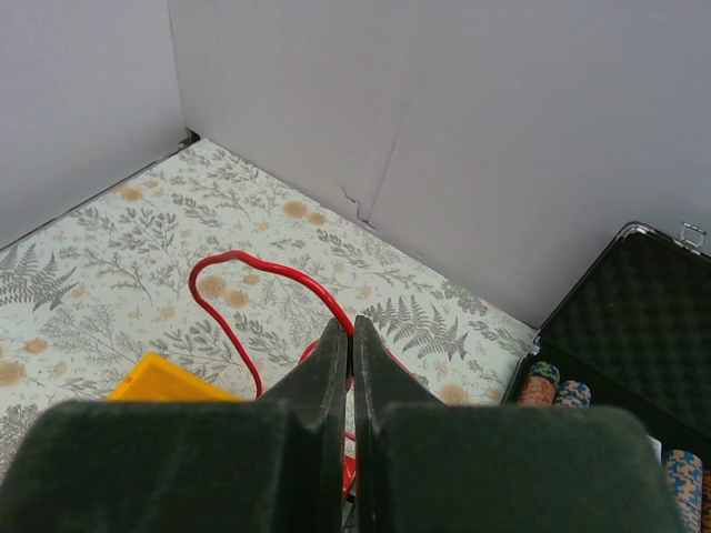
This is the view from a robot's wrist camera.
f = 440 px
* **which farther the point at (479, 134) or the point at (206, 37):** the point at (206, 37)
* **the point at (640, 299) camera distance:** 0.51 metres
* **the point at (677, 468) depth estimate:** 0.52 metres
* **depth at the point at (426, 81):** 0.54 metres
* **which farther the point at (187, 136) or the point at (154, 392):** the point at (187, 136)
